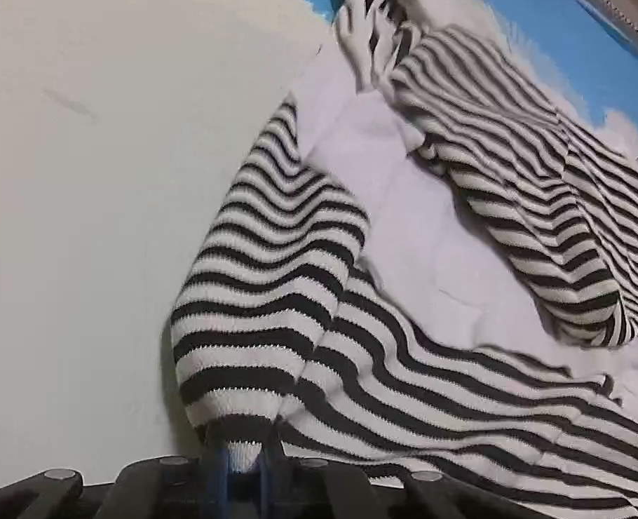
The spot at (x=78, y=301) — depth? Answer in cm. 18.8 centimeters
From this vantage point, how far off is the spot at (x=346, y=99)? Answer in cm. 32.2 centimeters
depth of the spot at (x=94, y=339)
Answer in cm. 18.4 centimeters
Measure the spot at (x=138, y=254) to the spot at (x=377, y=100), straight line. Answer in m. 0.190 meters
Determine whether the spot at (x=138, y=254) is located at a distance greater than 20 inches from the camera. nope
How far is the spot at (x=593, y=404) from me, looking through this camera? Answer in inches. 11.0 inches
